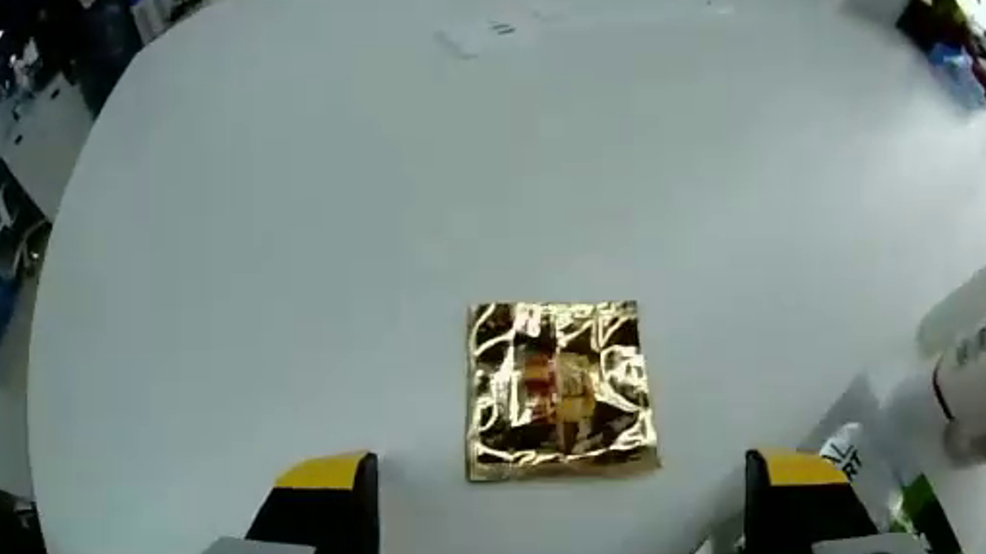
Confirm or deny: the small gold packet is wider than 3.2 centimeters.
yes
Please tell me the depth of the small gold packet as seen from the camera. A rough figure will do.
13 centimeters
